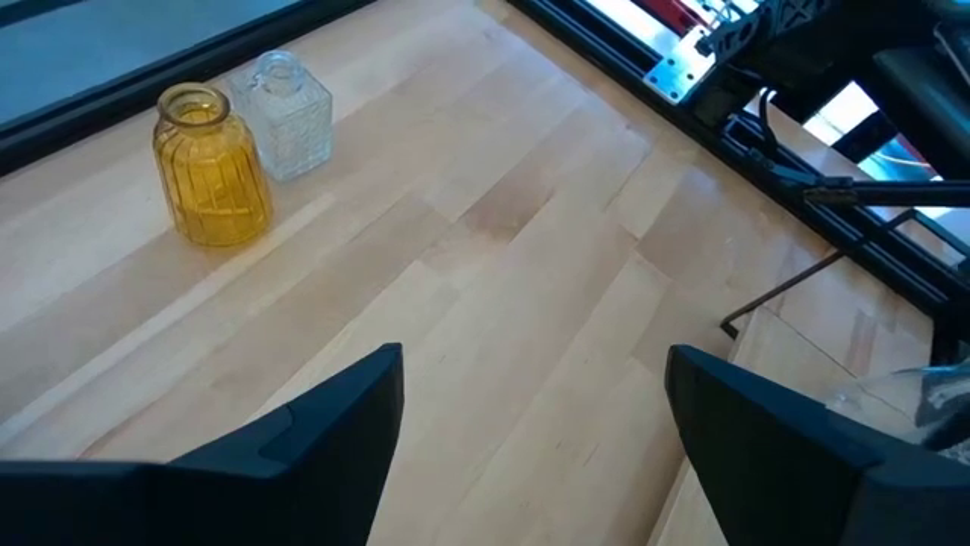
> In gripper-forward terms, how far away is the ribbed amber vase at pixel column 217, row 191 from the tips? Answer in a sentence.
The axial distance from the jaws to the ribbed amber vase at pixel column 217, row 191 is 214 mm.
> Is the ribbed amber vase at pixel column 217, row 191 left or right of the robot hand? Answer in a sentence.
In the photo, the ribbed amber vase at pixel column 217, row 191 is found to the left of the gripper.
